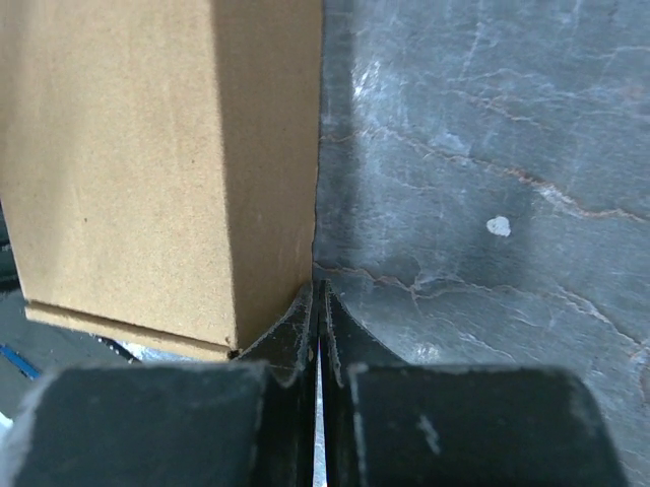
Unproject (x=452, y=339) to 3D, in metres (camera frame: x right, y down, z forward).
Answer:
(0.045, 0.033, 0.139)

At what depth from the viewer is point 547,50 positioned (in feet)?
0.351

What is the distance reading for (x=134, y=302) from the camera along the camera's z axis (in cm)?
12.2

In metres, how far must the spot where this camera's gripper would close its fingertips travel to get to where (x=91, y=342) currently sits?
0.145

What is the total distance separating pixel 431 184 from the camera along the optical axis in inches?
5.03

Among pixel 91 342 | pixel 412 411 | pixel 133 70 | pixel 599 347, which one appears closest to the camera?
pixel 412 411

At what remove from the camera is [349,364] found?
0.253ft

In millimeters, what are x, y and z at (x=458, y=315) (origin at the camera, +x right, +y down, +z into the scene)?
(46, 24, 136)

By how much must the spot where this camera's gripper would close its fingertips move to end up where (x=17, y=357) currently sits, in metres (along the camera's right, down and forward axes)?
(-0.187, 0.052, 0.094)

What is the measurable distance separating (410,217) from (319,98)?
0.050 m

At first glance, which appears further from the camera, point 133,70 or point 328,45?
point 328,45

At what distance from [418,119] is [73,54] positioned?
9.9cm

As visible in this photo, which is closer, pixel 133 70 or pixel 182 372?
pixel 182 372

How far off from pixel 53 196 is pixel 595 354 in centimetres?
17.7

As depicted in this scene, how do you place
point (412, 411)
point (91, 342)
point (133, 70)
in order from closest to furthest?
point (412, 411)
point (133, 70)
point (91, 342)

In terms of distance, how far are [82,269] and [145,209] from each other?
0.038 metres

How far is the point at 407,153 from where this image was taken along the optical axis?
5.04 inches

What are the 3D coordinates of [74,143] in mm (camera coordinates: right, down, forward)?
(-71, -29, 113)

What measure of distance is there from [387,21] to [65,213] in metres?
0.116

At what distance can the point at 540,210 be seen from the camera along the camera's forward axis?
0.118m

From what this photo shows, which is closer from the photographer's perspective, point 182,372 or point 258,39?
point 182,372

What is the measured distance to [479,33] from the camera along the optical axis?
4.40 inches

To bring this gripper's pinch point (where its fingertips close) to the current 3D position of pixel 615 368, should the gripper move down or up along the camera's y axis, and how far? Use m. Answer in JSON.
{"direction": "down", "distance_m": 0.020}

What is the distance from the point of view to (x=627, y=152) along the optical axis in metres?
0.107

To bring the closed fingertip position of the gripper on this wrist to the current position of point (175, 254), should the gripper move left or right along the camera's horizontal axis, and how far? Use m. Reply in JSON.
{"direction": "left", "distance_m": 0.039}

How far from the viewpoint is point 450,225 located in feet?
0.423
